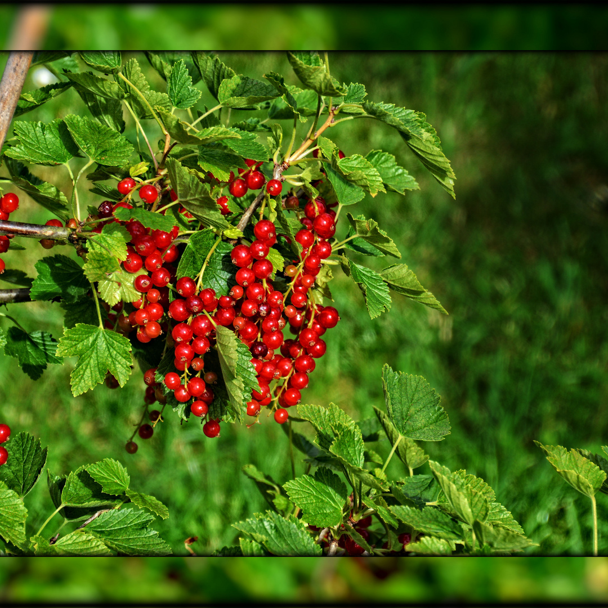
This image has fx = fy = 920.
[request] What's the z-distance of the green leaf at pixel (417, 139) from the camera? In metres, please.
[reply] 0.466 m
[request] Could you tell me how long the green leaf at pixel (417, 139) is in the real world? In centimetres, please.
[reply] 6.6 cm
